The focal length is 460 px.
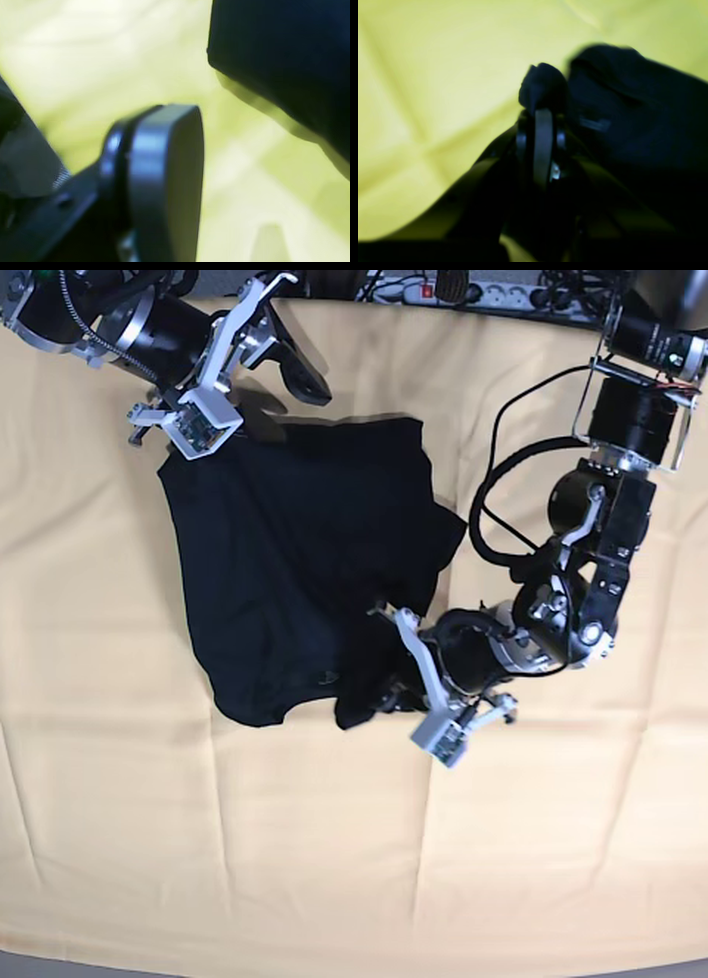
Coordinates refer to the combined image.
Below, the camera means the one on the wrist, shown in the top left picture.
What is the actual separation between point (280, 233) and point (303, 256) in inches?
0.58

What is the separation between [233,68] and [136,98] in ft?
0.207

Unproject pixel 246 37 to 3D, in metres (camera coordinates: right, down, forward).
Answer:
(0.031, -0.040, 0.197)

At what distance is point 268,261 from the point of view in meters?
0.197

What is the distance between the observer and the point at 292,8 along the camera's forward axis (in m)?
0.181

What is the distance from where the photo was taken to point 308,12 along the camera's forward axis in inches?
6.99

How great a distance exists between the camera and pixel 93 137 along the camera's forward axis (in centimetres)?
25.7

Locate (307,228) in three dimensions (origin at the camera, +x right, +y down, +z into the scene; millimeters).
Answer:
(58, 43, 193)

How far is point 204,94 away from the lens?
23.3 centimetres

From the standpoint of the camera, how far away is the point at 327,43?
0.174 meters

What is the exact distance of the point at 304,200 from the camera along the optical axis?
0.645 feet

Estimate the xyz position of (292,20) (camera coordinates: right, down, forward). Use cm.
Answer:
(4.8, -4.5, 18.1)

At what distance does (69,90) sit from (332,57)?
152 mm

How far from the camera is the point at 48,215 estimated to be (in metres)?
0.083

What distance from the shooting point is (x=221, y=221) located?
0.693ft

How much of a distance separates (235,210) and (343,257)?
2.08 inches
